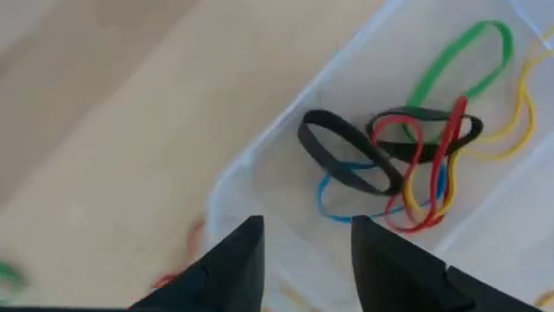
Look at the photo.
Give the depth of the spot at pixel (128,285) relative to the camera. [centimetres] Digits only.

20.7

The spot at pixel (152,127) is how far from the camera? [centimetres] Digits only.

19.9

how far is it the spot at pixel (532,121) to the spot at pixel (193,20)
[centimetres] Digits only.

20.0

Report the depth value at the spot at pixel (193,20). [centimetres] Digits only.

19.5

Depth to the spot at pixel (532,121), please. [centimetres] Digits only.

21.9

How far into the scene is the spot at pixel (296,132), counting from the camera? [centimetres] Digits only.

20.6

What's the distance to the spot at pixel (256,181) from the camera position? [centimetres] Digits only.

20.7

